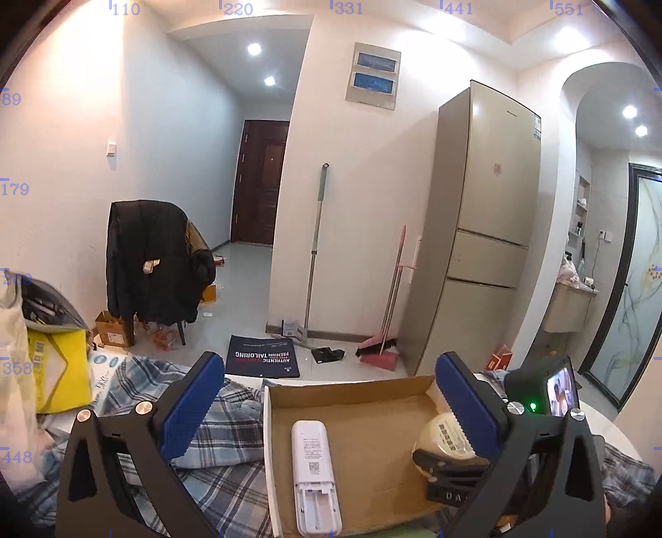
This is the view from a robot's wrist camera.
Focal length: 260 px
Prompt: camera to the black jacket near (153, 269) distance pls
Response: 104.7 centimetres

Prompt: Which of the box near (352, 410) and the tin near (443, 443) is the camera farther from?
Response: the box

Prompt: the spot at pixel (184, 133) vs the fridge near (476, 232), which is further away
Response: the spot at pixel (184, 133)

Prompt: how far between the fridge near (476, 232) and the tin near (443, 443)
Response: 116.0 centimetres

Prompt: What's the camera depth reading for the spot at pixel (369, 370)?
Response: 151.1 centimetres

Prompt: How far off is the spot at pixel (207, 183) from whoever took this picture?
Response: 284.1 centimetres

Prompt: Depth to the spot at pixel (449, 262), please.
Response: 114.7 centimetres

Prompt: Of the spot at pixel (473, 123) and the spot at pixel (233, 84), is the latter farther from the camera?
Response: yes

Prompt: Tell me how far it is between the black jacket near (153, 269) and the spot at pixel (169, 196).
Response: 144.5 centimetres

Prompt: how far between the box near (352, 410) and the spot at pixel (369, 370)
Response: 129.3 centimetres

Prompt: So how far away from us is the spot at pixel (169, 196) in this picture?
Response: 204.3 centimetres

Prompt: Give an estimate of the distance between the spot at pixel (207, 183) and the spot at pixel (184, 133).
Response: 90.1 centimetres

